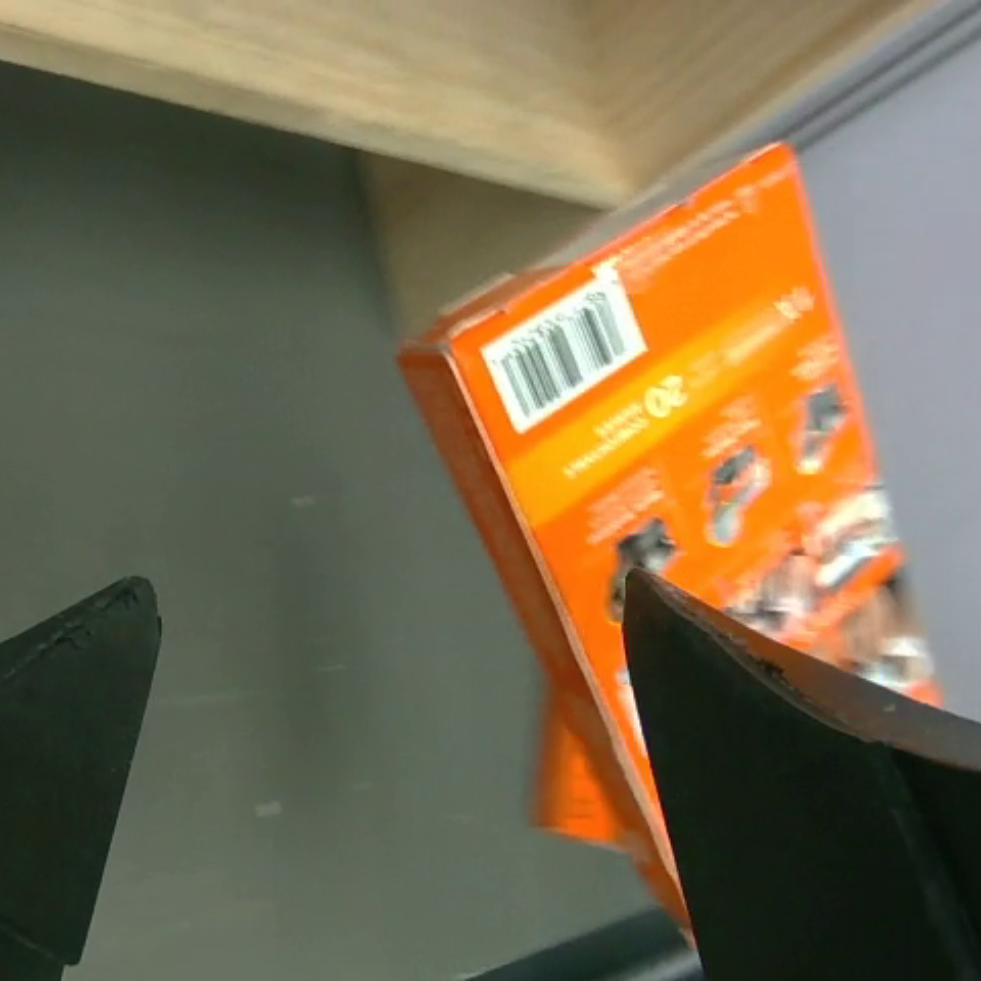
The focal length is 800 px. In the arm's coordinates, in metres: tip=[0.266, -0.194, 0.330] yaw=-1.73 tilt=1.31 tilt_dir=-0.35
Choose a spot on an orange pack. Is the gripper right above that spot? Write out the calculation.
Orange pack: at (642, 399)
Spot straight below the gripper: (39, 728)
Error right in the picture ~ 0.044 m
Error up in the picture ~ 0.041 m
Picture right, in the arm's axes = (cos(yaw), sin(yaw)) = (cos(-1.73), sin(-1.73)) = (-0.159, -0.987)
Picture up, in the arm's axes = (-sin(yaw), cos(yaw)) = (0.987, -0.159)
Move = error right * picture right + error up * picture up = 0.044 * (-0.159, -0.987) + 0.041 * (0.987, -0.159) = (0.033, -0.050) m
New position = tip + move = (0.266, -0.194) + (0.033, -0.050) = (0.299, -0.244) m
Length of the move = sqrt(0.033**2 + (-0.050)**2) = 0.060 m
Lined up (within 0.02 m)? 0.060 >= 0.02, so no
